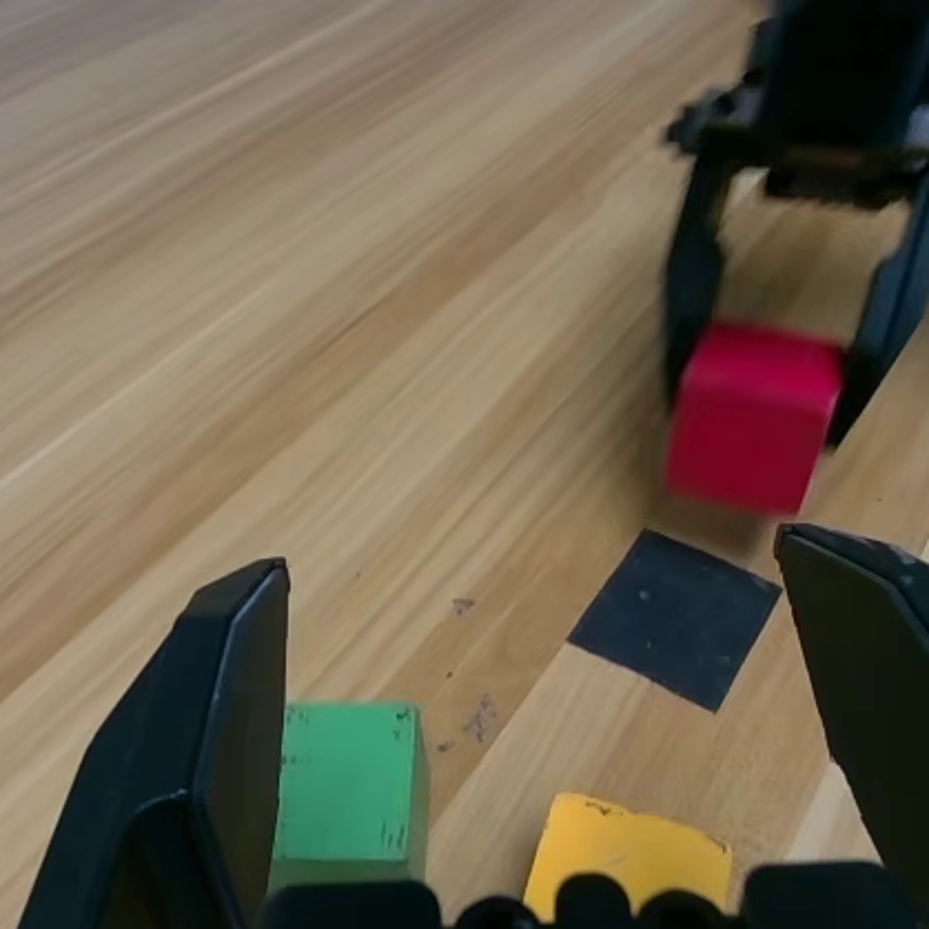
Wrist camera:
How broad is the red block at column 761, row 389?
4.0 cm

